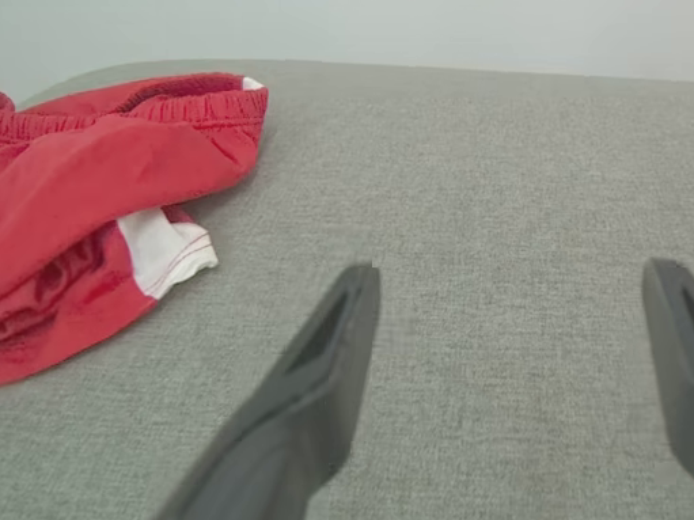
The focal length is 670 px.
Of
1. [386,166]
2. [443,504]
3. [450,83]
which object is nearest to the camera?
[443,504]

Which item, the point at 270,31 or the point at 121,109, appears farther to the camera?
the point at 270,31

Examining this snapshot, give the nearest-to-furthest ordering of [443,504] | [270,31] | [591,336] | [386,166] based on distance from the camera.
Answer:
[443,504] → [591,336] → [386,166] → [270,31]

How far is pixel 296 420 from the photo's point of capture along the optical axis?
0.084 m

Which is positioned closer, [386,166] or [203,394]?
[203,394]

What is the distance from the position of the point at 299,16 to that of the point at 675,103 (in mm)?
402

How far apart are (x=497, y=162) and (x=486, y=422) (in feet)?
0.543

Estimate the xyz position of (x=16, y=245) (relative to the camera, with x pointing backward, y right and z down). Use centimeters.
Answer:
(-26.5, -11.5, -0.5)

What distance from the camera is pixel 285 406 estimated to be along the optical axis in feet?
0.278

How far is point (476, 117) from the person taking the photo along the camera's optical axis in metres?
0.388

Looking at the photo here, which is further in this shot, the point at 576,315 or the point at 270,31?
the point at 270,31

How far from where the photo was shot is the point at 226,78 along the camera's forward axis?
386mm

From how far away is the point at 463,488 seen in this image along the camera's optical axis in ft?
0.654

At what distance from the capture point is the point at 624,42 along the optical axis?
60.6 cm

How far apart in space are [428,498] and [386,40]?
54.9 cm

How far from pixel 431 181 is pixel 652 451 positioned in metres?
0.175

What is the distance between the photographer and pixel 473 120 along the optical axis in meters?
0.385

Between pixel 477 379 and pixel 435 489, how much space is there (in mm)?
43

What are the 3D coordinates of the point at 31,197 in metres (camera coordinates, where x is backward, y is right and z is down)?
(-0.277, -0.115, -0.023)

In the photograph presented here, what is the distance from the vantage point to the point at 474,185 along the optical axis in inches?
12.55

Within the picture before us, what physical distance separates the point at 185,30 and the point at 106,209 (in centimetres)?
48.3

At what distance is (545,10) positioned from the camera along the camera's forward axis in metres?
0.609

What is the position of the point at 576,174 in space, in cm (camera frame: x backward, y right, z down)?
(-31.8, 11.4, -4.4)
